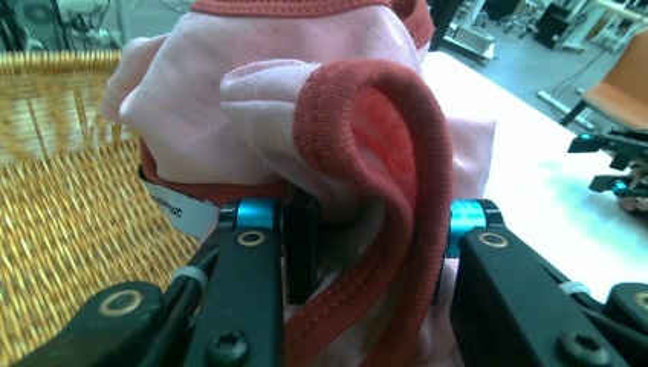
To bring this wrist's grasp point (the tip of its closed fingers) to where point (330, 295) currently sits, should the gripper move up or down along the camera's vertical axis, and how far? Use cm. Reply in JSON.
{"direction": "down", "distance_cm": 2.1}

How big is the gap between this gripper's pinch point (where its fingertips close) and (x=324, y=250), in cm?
2.1

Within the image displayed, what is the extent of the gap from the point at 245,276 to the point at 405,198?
42 mm

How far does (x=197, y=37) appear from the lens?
108mm

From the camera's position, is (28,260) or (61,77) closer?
(28,260)

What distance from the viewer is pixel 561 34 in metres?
3.73

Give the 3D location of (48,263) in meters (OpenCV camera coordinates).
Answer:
(-0.182, 0.053, 0.217)

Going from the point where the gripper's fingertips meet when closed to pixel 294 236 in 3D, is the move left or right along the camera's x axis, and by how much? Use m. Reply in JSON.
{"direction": "left", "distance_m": 0.018}

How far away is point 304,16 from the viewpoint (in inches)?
3.91

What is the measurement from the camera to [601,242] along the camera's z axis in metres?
0.41

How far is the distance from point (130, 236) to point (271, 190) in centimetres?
18.9

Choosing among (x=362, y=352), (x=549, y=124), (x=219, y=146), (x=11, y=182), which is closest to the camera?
(x=362, y=352)

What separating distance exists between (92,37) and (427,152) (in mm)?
2006

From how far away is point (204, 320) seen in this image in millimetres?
53

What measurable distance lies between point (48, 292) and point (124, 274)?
4.1 centimetres

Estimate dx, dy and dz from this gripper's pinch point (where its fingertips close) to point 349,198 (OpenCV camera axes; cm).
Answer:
(-0.3, -0.3, -2.3)

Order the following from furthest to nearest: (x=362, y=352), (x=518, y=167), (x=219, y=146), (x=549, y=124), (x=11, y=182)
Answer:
(x=549, y=124)
(x=518, y=167)
(x=11, y=182)
(x=219, y=146)
(x=362, y=352)

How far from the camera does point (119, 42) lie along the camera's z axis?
159.1 centimetres

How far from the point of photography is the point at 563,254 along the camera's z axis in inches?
14.85

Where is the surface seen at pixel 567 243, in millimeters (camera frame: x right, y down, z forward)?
(291, 72, 393)

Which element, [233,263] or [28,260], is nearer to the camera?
[233,263]

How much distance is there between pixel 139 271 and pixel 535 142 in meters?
0.60

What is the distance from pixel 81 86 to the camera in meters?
0.26

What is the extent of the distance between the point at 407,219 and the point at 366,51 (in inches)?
2.04

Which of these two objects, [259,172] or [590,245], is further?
[590,245]

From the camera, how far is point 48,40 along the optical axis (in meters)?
1.26

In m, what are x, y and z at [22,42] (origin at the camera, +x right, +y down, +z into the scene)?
(-1.093, -0.511, 1.194)
